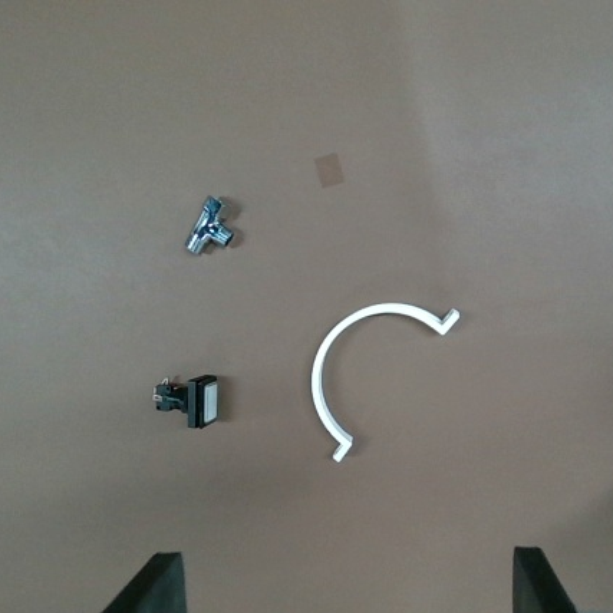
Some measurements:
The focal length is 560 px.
1. Please find the distance between the white curved clip and the gripper's fingertips.
417 mm
